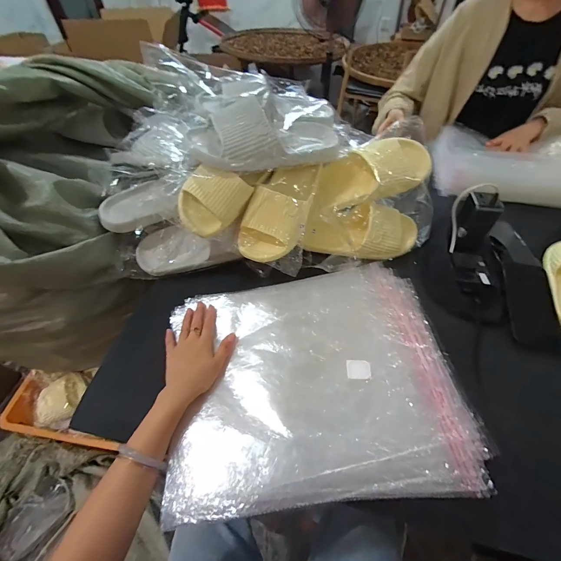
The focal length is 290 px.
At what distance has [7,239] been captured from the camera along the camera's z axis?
0.478m

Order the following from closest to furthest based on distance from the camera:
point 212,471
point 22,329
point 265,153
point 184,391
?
point 212,471, point 184,391, point 265,153, point 22,329

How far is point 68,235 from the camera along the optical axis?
1.744 feet

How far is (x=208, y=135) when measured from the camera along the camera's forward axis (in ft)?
1.605

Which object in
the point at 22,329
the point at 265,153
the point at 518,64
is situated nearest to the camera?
the point at 265,153

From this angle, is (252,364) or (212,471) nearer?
(212,471)

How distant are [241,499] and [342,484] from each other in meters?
0.121

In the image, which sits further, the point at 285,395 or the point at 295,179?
the point at 295,179

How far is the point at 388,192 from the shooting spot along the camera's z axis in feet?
1.740

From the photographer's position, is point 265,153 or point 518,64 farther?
point 518,64

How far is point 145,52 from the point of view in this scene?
1.715 feet

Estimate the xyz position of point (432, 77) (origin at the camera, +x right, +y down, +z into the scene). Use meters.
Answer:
(0.512, -0.681, 0.982)

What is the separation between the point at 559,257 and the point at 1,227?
101.4 centimetres

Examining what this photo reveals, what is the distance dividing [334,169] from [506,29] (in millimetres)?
805

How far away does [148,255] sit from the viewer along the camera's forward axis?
1.946 feet

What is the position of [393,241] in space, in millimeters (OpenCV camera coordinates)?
(227, -78, 587)

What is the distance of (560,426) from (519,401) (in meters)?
0.054

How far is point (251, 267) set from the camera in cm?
59.7

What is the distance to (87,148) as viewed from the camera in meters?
0.950

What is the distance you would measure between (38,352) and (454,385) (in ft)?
2.842

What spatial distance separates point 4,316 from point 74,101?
0.582 m

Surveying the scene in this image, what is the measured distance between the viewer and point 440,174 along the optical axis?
81.6cm

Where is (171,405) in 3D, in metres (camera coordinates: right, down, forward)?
(-0.149, 0.171, 0.399)
